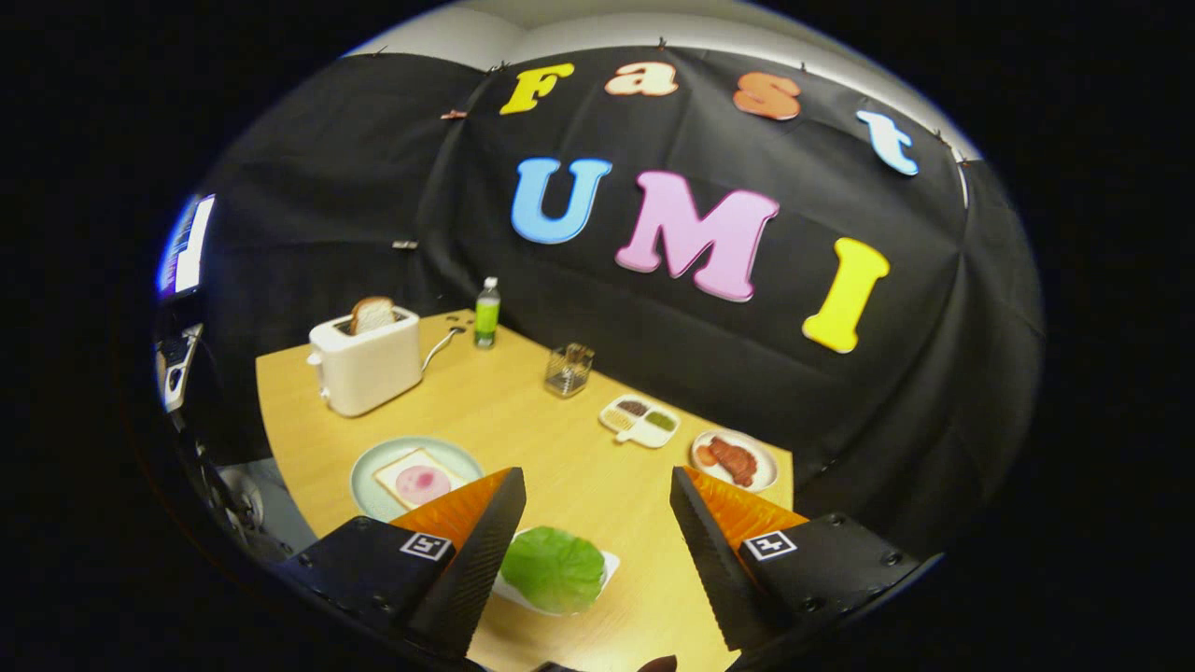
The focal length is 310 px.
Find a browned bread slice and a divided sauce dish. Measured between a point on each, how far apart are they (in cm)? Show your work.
Browned bread slice: pixel (372, 314), depth ≈ 41.9 cm
Divided sauce dish: pixel (639, 420), depth ≈ 63.3 cm
Difference in the image plane ≈ 53.7 cm
Depth difference = 63.3 − 41.9 = 21.4 cm
Total distance = √(difference in the image plane² + depth difference²) = √(53.7² + 21.4²) = 57.8 cm
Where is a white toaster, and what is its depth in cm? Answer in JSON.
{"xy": [366, 365], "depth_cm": 40.7}
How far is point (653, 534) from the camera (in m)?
0.365
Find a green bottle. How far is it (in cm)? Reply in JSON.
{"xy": [485, 314], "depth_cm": 77.7}
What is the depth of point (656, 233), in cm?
71.0
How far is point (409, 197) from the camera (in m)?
0.913
